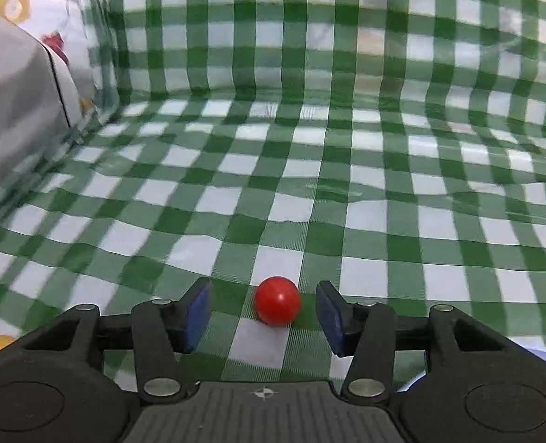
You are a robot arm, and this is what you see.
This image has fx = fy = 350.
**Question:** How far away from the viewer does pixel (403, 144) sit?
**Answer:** 13.5 inches

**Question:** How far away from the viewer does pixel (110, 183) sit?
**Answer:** 12.2 inches

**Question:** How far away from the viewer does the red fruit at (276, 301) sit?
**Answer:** 8.0 inches

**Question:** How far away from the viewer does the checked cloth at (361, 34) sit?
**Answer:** 14.2 inches

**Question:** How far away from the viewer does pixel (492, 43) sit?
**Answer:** 12.7 inches

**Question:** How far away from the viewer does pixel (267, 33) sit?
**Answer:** 14.9 inches

